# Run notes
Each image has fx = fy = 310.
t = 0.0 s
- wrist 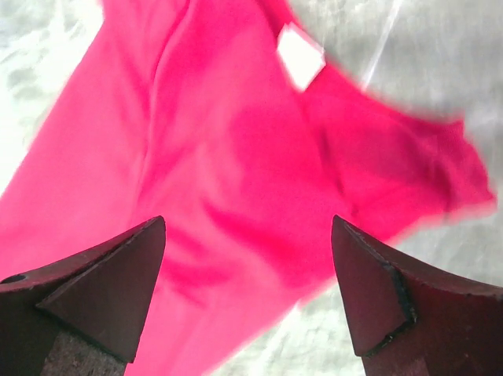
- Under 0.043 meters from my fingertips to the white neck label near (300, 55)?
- no
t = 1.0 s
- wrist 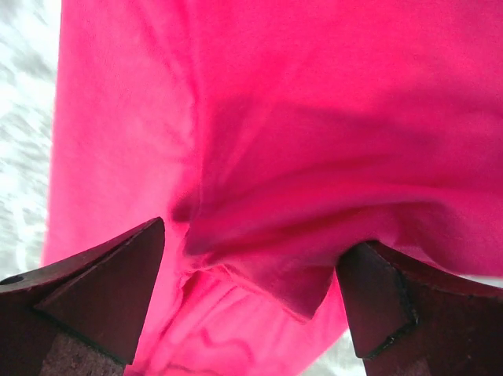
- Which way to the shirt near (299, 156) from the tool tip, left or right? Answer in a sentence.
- In the photo, the shirt near (299, 156) is found to the right of the gripper.
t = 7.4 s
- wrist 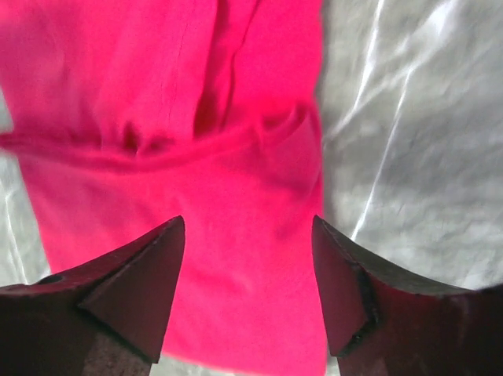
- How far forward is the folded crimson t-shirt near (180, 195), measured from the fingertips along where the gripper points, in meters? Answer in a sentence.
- The approach depth from the fingertips to the folded crimson t-shirt near (180, 195) is about 0.043 meters.
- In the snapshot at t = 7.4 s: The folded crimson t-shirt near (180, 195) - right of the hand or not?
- no
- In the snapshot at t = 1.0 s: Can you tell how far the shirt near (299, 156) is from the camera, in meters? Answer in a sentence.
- The distance between the lens and the shirt near (299, 156) is 0.134 meters.
